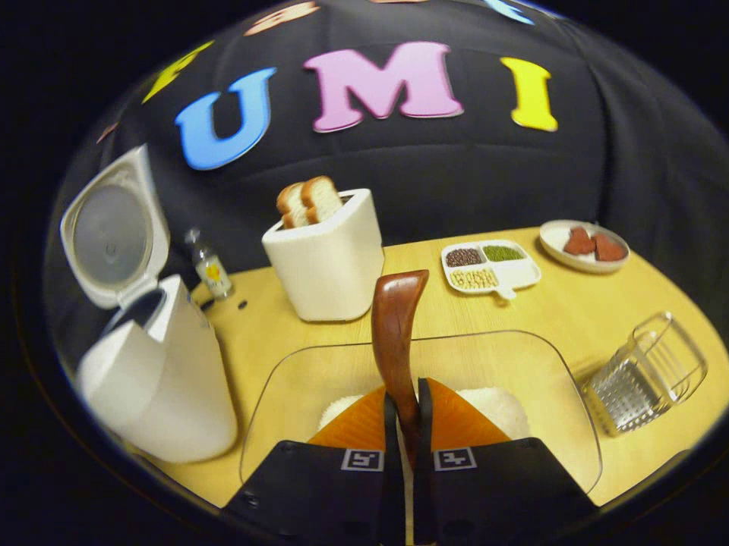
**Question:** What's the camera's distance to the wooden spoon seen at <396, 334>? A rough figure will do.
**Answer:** ~9 centimeters.

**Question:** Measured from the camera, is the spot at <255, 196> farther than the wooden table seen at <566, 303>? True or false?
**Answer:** True.

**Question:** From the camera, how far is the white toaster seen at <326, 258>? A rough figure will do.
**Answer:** ~31 centimeters.

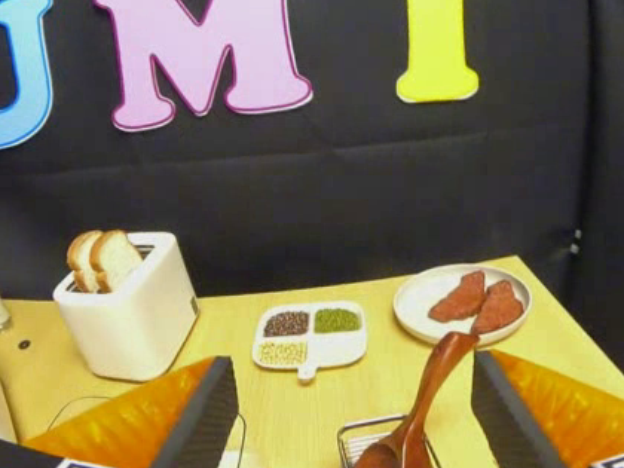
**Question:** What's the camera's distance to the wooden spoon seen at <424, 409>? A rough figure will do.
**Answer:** ~36 centimeters.

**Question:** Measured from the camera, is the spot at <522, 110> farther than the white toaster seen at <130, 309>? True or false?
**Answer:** True.

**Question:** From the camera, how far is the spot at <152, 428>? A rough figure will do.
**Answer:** ~11 centimeters.

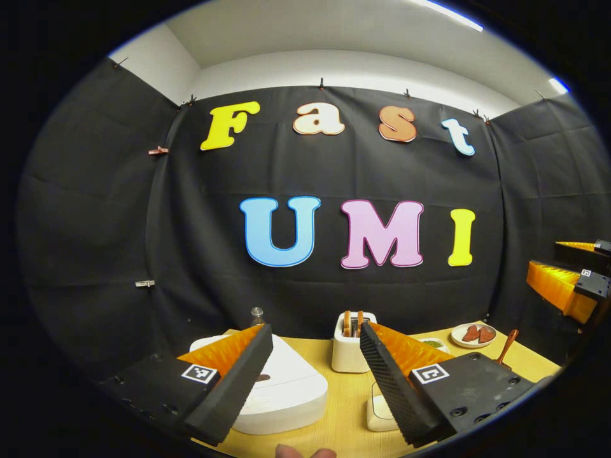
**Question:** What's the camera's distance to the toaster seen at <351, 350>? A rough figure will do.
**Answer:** ~45 centimeters.

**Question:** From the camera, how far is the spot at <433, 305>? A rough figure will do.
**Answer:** ~72 centimeters.

